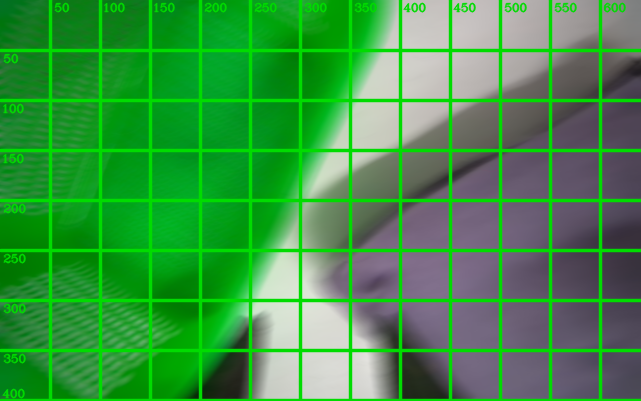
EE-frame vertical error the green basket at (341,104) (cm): 7.3 up
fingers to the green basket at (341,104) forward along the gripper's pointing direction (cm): 8.2
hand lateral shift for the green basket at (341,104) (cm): 1.5 right
